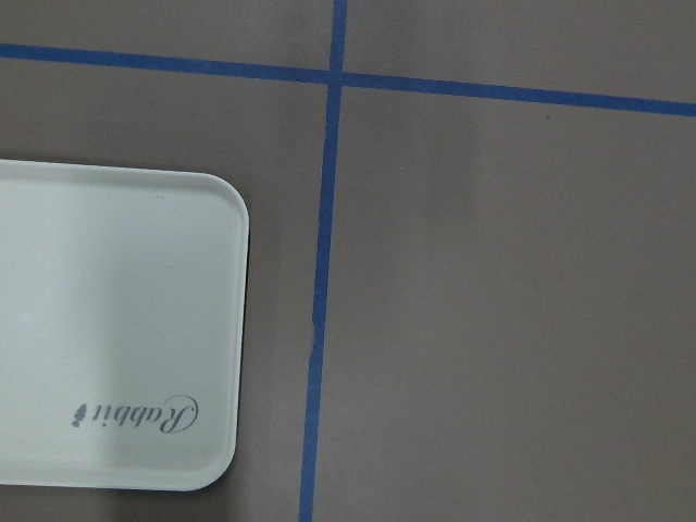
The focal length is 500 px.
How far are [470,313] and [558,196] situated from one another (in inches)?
4.48

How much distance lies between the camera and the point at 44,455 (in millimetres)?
360

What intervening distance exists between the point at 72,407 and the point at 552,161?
40.2cm

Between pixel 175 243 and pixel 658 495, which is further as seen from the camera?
pixel 658 495

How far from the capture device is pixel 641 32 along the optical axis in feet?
1.285

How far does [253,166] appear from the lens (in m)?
0.372

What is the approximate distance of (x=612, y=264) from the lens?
1.282 ft

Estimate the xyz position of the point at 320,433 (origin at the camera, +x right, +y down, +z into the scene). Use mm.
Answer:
(-21, 131, 376)

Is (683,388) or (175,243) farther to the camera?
(683,388)

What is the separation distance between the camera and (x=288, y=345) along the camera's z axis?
1.229 feet

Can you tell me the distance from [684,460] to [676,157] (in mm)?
240

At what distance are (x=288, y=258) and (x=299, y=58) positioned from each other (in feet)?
0.491

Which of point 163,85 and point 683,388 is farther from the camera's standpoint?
point 683,388

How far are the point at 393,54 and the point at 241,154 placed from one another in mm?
137

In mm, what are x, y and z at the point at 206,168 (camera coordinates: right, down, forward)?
(-105, -67, 370)

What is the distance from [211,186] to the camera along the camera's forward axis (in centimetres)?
36.7

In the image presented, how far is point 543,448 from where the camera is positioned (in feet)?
1.272

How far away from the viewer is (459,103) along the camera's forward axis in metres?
0.382

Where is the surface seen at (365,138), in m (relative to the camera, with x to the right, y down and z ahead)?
(0.013, -0.091, 0.378)

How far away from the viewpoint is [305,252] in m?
0.375

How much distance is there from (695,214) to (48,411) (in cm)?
51.3
